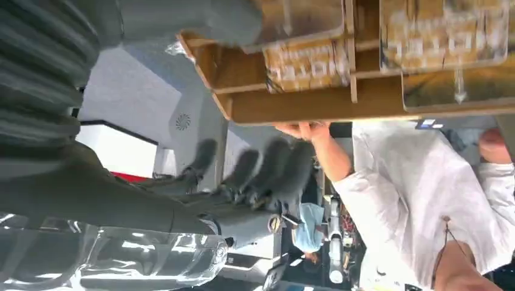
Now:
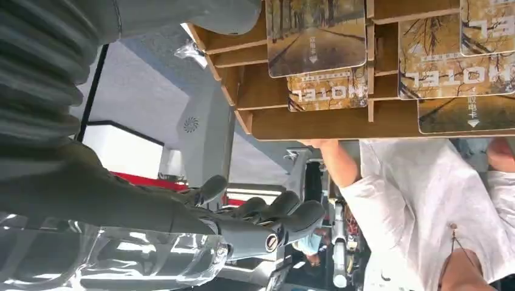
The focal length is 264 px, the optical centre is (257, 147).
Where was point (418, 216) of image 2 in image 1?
[412, 209]
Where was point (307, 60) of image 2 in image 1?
[281, 31]
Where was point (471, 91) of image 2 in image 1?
[457, 60]
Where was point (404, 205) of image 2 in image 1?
[398, 199]
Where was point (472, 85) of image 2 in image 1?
[458, 53]
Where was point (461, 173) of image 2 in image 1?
[454, 165]
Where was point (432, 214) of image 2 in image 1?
[425, 206]
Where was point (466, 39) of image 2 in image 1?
[450, 1]
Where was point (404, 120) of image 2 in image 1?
[389, 99]
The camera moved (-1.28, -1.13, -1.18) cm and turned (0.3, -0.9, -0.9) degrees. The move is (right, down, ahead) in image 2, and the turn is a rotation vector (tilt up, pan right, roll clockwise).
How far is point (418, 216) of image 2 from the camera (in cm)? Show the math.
In image 1: (412, 209)
Lens distortion: small
Corrected for the turn = (412, 209) rotated by (-0.3, 0.9, 0.9) degrees = (417, 214)
Parallax in y = 214 - 216 = -2 px, too small to triangulate
Depth by eye: about 75.5 cm
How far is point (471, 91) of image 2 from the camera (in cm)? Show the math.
In image 1: (457, 60)
Lens distortion: small
Corrected for the turn = (457, 60) rotated by (-0.3, 0.9, 0.9) degrees = (465, 64)
Parallax in y = 64 - 91 = -27 px
Pixels from centre = 64 - 147 = -83 px
Depth = (focal length * move down - pixels from centre * move ahead) / parallax = (264 * (-1.13) - (-83) * (-1.18)) / (-27) = (-298.32 - 97.94) / (-27) = -396.26 / (-27) = 14.7 cm
